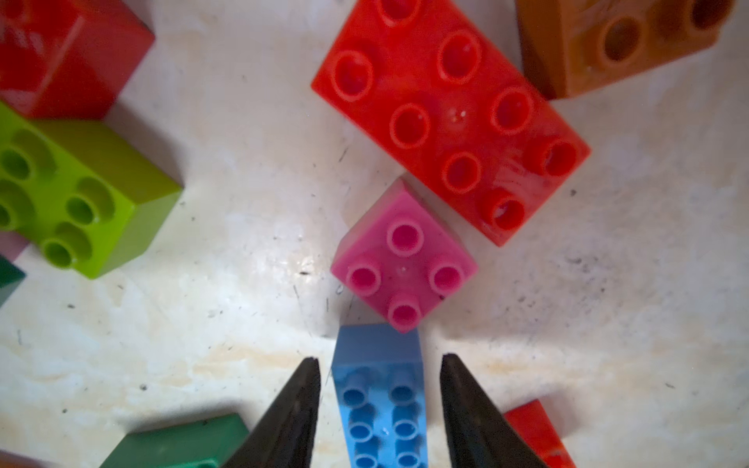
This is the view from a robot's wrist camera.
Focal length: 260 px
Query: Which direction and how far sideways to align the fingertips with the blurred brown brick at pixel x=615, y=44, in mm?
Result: Just about 52 millimeters right.
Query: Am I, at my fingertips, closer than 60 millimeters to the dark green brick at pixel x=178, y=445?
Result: no
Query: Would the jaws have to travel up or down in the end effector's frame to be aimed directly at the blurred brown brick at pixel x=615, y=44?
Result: Move up.
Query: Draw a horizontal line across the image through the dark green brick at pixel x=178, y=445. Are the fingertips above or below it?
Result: The fingertips appear above the dark green brick at pixel x=178, y=445 in the image.
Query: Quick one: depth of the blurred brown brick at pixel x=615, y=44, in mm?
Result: It's 57 millimeters away.
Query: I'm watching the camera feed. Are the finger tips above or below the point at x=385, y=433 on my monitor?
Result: The finger tips appear above the point at x=385, y=433 in the photo.
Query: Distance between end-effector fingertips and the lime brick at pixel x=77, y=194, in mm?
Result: Roughly 101 millimeters.
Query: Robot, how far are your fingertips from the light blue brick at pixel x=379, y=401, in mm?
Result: Something like 7 millimeters.
